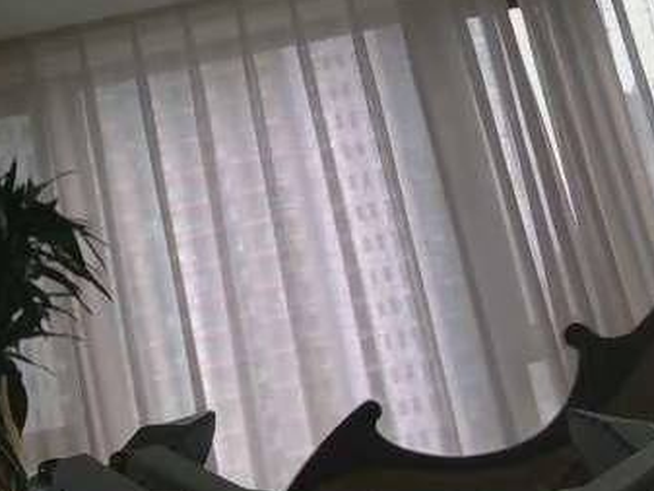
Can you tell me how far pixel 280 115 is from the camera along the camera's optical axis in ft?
8.598

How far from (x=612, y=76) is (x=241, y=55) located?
1.290 m

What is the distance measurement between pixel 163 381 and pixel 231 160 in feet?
2.520

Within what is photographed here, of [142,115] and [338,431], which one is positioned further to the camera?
[142,115]

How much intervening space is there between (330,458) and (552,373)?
3.060 feet

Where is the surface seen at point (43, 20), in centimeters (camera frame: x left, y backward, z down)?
(91.3, -249.5, -72.8)

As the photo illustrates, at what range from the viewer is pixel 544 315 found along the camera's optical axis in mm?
2466

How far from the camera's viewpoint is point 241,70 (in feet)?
8.709

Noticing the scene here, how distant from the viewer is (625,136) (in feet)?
8.441

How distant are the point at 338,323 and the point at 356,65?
35.06 inches

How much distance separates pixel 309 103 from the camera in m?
2.620

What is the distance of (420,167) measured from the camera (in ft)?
8.414

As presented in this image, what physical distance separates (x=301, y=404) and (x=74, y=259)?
0.849 meters

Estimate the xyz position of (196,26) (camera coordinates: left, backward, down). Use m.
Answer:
(0.452, -2.689, -0.767)

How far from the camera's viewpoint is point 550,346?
2.425m

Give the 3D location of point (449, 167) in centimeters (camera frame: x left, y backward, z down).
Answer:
(-41.4, -256.1, -26.1)

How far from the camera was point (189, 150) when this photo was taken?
261.8cm

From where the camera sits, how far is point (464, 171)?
2557 millimetres

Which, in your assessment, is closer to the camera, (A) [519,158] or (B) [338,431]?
(B) [338,431]

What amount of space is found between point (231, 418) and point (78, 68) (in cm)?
132.1

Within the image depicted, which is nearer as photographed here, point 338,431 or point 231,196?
point 338,431
